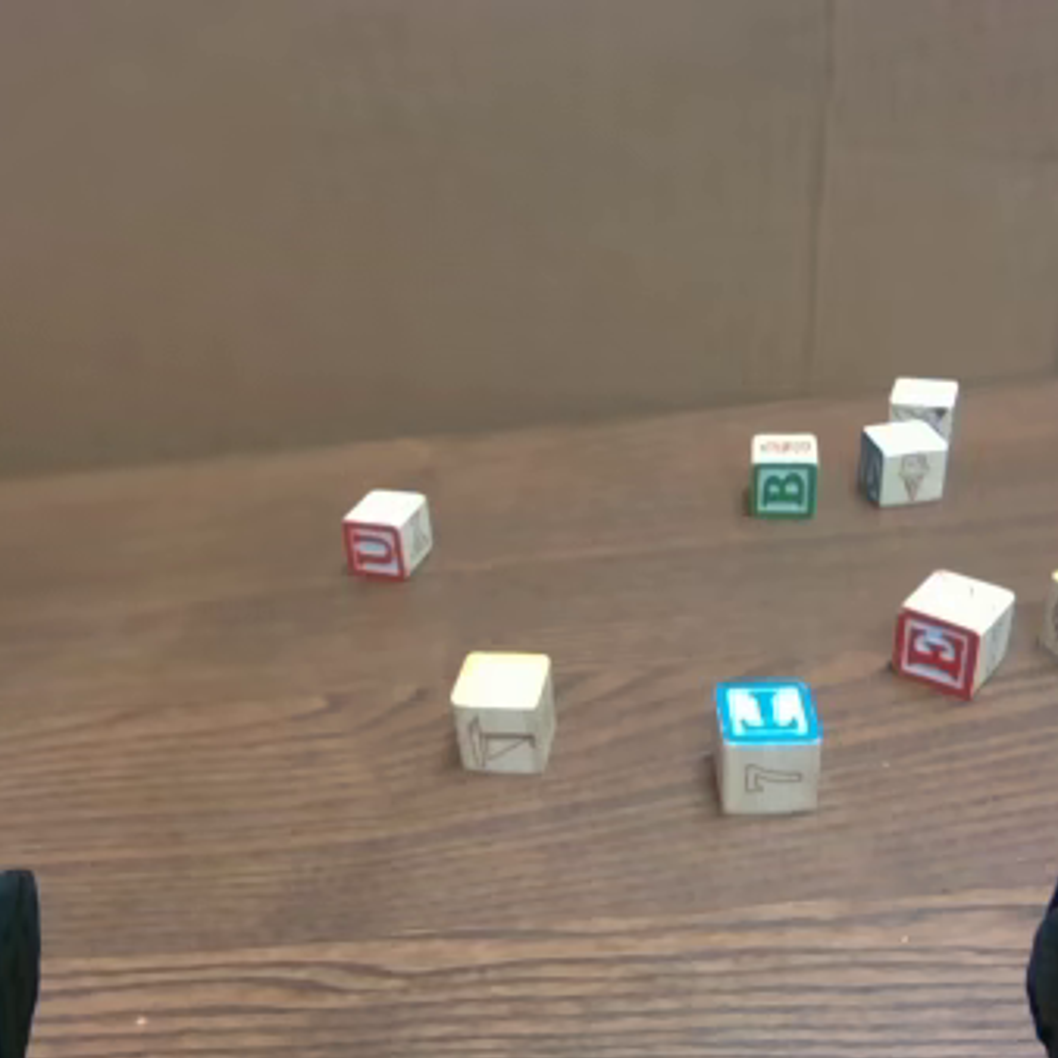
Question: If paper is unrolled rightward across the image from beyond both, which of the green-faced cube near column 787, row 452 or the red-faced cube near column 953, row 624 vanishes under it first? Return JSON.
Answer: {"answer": "the green-faced cube"}

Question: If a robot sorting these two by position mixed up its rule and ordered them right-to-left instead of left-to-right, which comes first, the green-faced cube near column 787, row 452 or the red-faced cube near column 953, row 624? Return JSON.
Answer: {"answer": "the red-faced cube"}

